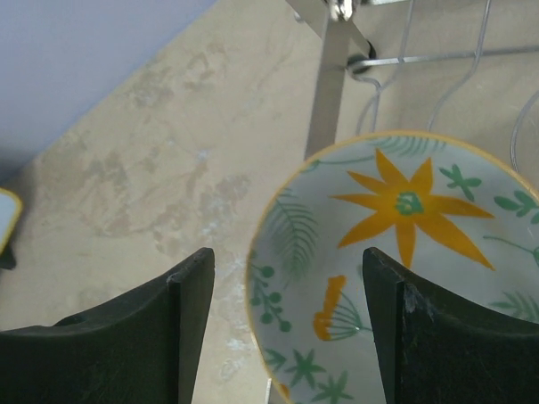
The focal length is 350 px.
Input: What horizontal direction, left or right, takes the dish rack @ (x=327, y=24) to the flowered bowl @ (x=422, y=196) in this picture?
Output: right
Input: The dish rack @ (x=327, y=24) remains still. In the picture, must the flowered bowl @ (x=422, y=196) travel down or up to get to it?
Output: up
